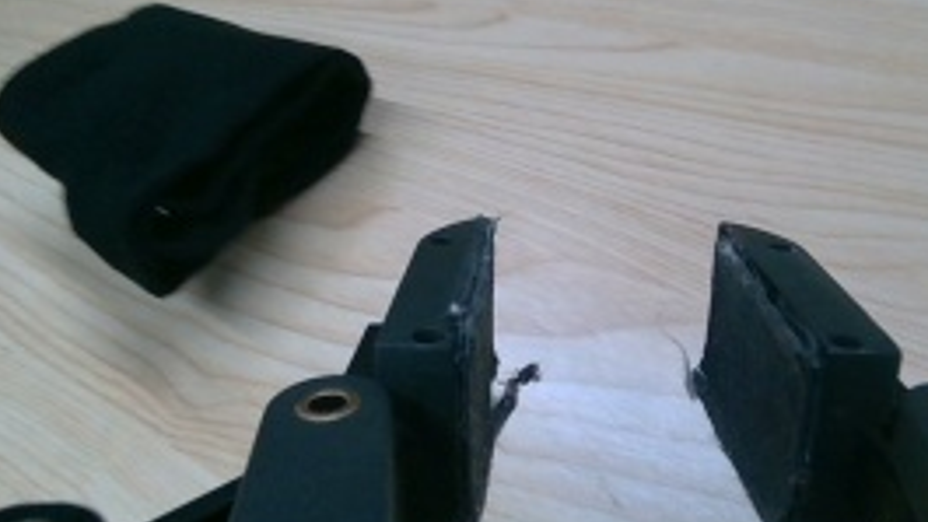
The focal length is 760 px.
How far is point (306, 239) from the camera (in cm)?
21.8
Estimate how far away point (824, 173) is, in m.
0.203
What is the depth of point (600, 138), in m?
0.226
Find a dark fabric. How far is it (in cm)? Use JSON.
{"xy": [183, 113], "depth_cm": 20.0}
